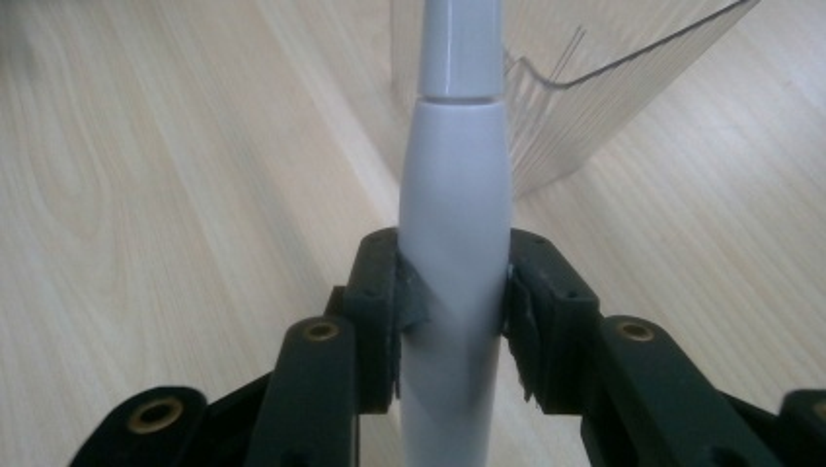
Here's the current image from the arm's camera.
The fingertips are 97 mm off the table.
